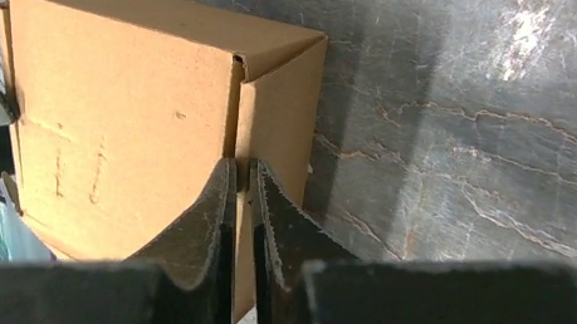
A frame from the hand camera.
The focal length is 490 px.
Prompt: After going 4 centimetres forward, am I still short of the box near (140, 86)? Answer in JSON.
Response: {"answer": false}

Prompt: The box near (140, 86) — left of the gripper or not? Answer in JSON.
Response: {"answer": true}

